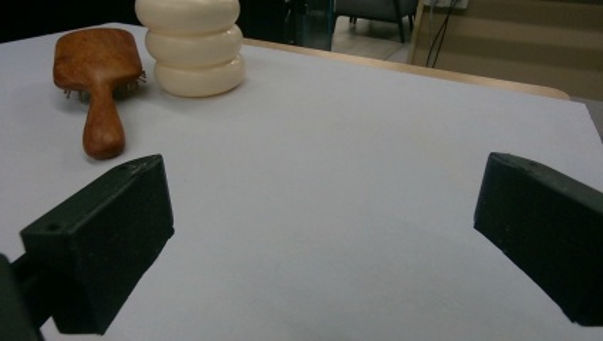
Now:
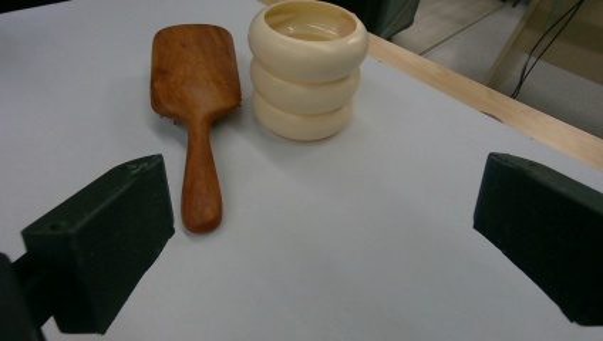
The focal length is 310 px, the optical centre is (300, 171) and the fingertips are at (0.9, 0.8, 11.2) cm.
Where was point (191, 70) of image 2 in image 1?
[91, 52]
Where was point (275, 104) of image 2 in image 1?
[173, 65]
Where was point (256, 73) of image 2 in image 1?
[152, 43]
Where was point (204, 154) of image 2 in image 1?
[105, 103]
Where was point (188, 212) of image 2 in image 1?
[89, 138]
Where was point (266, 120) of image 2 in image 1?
[169, 85]
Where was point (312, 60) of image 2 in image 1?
[192, 10]
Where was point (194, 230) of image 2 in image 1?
[96, 156]
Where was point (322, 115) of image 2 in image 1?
[215, 67]
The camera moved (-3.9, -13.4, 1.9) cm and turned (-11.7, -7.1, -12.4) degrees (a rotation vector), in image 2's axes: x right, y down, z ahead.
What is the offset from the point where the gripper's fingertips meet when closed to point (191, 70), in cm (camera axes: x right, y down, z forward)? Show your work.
Match in image 1: (91, 52)
Lens distortion: small
With the camera's turn undone = (91, 52) rotated by (11.7, 7.1, 12.4) degrees = (160, -58)
Disparity in y = -58 - 70 = -128 px
Pixels from centre = -58 - 171 = -229 px
Depth = (focal length · move down - pixels from centre · move ahead) / disparity = (310 · (-13.4) - (-229) · 1.9) / (-128) = (-4154 - (-435.1)) / (-128) = -3718.9 / (-128) = 29.1 cm
Right of the camera = (x - centre x) · depth / focal length = (191 - 300) · 29.1 / 310 = -10.2 cm
Down from the camera = (y - centre y) · depth / focal length = (70 - 171) · 29.1 / 310 = -9.5 cm
From the fingertips = (right, down, depth) - fingertips = (-10.2, -9.5, 29.1) - (0.9, 0.8, 11.2) = (-11.1, -10.3, 17.9) cm
Would closing now pinch that exact spot? no
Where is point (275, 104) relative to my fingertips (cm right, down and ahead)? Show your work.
Match in image 1: (173, 65)
Lens distortion: small
With the camera's turn undone = (173, 65) rotated by (11.7, 7.1, 12.4) degrees = (239, -29)
Disparity in y = -29 - 104 = -133 px
Pixels from centre = -29 - 171 = -200 px
Depth = (focal length · move down - pixels from centre · move ahead) / disparity = (310 · (-13.4) - (-200) · 1.9) / (-133) = (-4154 - (-380)) / (-133) = -3774 / (-133) = 28.4 cm
Right of the camera = (x - centre x) · depth / focal length = (275 - 300) · 28.4 / 310 = -2.3 cm
Down from the camera = (y - centre y) · depth / focal length = (104 - 171) · 28.4 / 310 = -6.1 cm
From the fingertips = (right, down, depth) - fingertips = (-2.3, -6.1, 28.4) - (0.9, 0.8, 11.2) = (-3.2, -6.9, 17.2) cm
Would closing now pinch that exact spot? no
